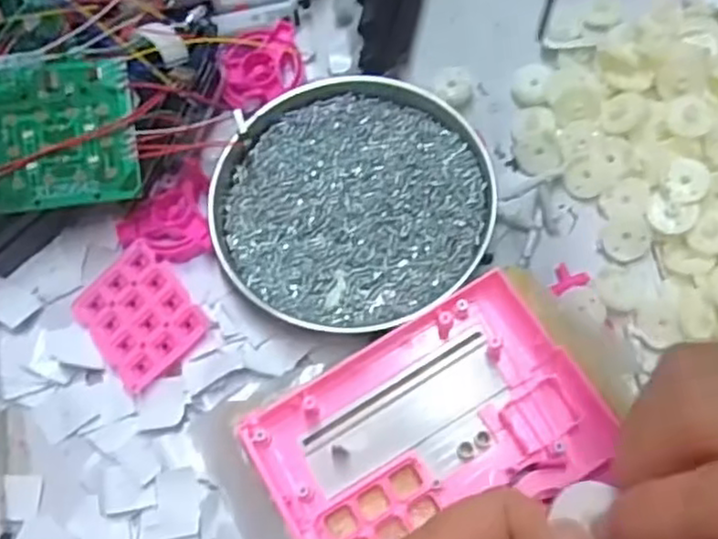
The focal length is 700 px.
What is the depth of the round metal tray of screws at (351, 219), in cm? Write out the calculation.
Opposite edges: (207, 200), (498, 200)
Actual span ≈ 14.5 cm
Span in pixels = 498 - 207 = 291 px
Depth = focal length · actual span / span in pixels = 700 · 14.5 / 291 = 34.9 cm
